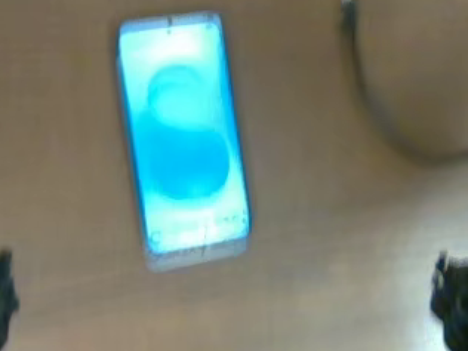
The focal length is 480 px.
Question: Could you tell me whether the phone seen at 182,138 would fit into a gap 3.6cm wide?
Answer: no

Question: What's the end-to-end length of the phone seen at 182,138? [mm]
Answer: About 180mm, I think.

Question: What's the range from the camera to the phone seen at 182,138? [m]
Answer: I'd estimate 0.345m.

